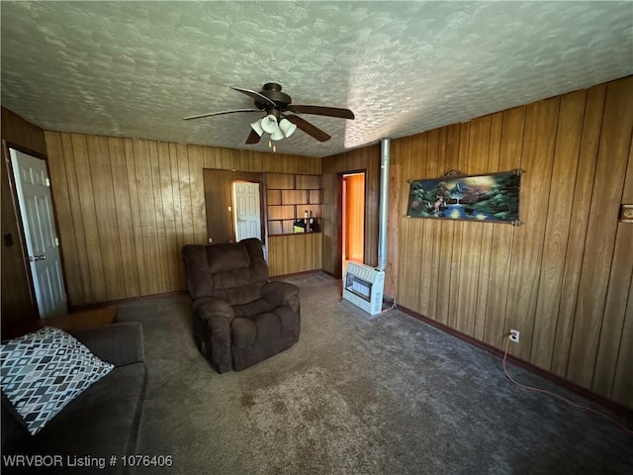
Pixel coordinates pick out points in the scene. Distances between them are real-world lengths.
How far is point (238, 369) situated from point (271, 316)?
54cm

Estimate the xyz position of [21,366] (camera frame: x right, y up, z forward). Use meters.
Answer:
(-1.48, -0.65, 1.25)

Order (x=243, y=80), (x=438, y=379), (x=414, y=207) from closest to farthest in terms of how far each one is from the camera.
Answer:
(x=243, y=80), (x=438, y=379), (x=414, y=207)

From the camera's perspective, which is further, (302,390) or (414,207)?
(414,207)

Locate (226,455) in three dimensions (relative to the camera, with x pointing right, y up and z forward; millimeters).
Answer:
(-544, -1325, 1506)

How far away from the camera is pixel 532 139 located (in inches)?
86.1

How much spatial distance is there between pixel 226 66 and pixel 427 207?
2.58 metres

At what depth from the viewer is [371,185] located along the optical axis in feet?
13.0

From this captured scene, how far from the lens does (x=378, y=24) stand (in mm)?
1212

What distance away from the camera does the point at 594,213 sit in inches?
74.5

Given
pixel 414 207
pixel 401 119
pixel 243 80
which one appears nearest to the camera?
pixel 243 80

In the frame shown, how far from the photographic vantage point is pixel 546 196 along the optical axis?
2131 millimetres

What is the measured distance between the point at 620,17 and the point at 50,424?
131 inches

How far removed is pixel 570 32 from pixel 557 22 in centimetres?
15

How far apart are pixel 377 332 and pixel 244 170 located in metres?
3.42

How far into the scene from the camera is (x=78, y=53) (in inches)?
58.2

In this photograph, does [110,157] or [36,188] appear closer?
[36,188]

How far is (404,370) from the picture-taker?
2277 millimetres

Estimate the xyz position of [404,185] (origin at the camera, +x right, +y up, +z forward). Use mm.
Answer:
(1197, 710, 3389)

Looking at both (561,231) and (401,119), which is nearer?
(561,231)

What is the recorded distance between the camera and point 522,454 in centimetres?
153

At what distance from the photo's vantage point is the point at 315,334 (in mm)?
2883

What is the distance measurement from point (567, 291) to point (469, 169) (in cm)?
139
